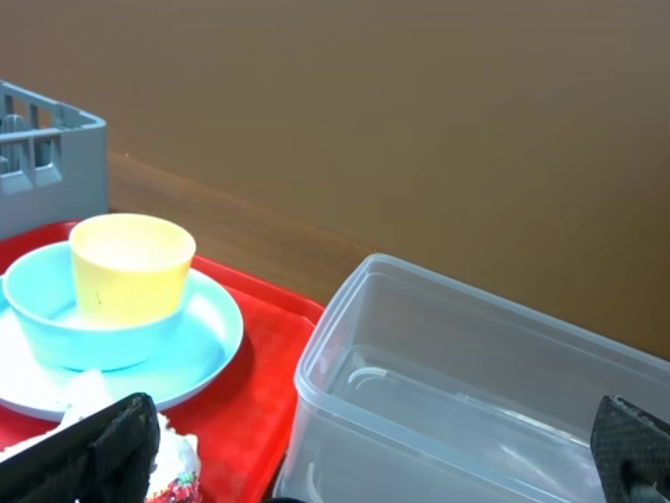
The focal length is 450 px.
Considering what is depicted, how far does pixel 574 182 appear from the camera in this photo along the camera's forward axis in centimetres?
52.4

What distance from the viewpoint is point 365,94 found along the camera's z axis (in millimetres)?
566

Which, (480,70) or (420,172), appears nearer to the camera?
(480,70)

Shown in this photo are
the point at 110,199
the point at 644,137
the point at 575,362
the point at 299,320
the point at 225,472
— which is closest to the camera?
the point at 225,472

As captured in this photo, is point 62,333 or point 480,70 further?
point 480,70

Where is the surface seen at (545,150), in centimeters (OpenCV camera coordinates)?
(25.2, -12.2, 52.1)

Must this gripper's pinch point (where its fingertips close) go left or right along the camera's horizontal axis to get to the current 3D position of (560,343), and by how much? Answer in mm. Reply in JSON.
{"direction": "right", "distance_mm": 173}

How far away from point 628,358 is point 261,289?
328 millimetres

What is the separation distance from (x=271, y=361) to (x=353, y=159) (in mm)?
318

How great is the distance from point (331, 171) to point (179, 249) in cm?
32.9

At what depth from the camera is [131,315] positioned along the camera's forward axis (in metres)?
0.301

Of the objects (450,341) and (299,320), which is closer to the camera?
(450,341)

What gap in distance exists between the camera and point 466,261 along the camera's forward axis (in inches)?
23.83

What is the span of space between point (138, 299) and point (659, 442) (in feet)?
0.941

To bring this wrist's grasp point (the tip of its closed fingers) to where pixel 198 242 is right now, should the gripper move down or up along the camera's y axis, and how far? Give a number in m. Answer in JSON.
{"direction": "up", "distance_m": 0.045}

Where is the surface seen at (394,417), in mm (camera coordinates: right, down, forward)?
(48, 131, 356)

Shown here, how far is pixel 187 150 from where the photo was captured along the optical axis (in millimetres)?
672

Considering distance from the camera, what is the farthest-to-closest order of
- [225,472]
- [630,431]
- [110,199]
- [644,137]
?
1. [110,199]
2. [644,137]
3. [225,472]
4. [630,431]

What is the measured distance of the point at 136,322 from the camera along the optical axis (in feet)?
1.000

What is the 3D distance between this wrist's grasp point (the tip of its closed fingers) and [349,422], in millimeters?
127

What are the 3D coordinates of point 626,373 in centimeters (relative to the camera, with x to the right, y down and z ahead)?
(23.3, 9.8, 34.2)

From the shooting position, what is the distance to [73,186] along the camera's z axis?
463 millimetres

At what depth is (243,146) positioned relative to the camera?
0.642m

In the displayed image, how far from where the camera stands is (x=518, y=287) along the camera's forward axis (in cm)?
59.6

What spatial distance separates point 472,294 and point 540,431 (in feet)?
0.465

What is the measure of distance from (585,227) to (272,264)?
386mm

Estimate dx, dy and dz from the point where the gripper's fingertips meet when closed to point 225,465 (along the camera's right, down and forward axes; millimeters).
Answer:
(-75, 96, 188)
